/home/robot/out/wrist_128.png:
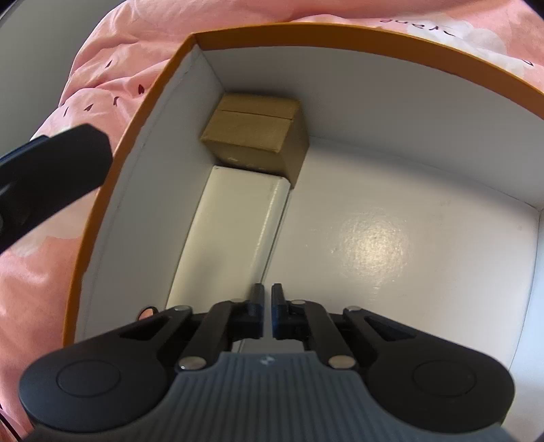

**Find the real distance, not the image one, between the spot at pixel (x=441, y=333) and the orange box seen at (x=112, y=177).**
They're about 9.1 inches apart.

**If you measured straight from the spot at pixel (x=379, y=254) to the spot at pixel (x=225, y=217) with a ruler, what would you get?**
The distance is about 4.5 inches.

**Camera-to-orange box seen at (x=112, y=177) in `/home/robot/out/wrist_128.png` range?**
The orange box seen at (x=112, y=177) in `/home/robot/out/wrist_128.png` sits about 4.3 inches away.

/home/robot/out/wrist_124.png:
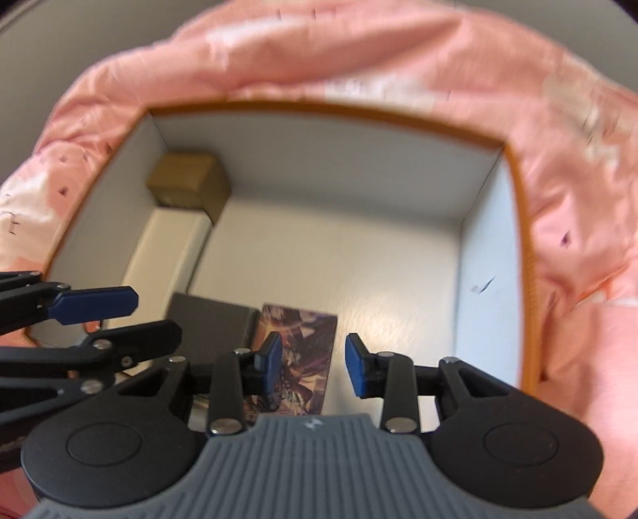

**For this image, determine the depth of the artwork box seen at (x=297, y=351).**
Around 8.1 inches.

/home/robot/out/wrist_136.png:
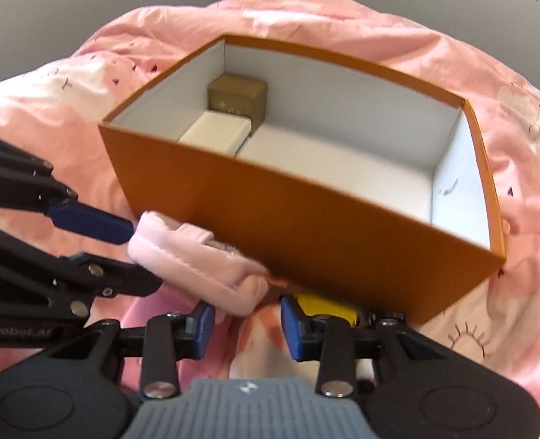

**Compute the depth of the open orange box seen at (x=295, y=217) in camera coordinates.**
About 7.5 inches from the camera.

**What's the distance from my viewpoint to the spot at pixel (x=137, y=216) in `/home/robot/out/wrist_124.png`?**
The camera is 9.4 inches from the spot at pixel (x=137, y=216) in `/home/robot/out/wrist_124.png`.

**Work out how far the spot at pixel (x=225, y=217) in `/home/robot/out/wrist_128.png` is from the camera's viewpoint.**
About 7.0 inches from the camera.

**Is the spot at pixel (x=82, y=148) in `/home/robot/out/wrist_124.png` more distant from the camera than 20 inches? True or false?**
false

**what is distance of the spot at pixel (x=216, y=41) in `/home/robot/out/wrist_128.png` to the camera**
Roughly 4.7 inches from the viewpoint.

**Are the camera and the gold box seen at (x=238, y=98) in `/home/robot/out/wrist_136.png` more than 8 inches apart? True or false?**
true

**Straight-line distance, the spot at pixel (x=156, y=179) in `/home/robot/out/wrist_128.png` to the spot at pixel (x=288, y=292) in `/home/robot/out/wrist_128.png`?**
Around 4.6 inches.

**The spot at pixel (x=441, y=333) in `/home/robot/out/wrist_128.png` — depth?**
The camera is 5.7 inches from the spot at pixel (x=441, y=333) in `/home/robot/out/wrist_128.png`.

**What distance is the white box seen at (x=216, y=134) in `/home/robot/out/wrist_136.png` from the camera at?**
Somewhere near 12.7 inches.

